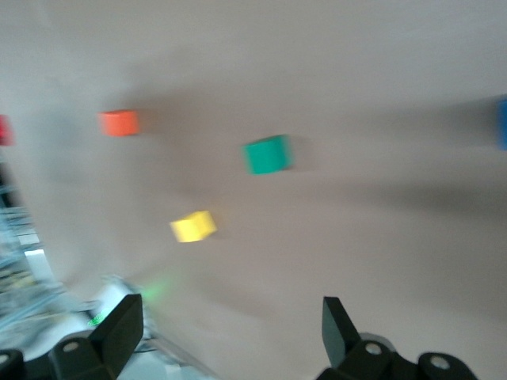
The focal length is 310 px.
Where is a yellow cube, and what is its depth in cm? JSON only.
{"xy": [194, 227], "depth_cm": 63.4}
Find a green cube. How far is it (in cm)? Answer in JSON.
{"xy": [268, 154], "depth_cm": 45.7}
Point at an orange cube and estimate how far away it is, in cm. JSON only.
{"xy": [120, 123], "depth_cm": 65.8}
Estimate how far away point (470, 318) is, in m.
0.420
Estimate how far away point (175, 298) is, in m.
0.867
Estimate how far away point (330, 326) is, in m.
0.131
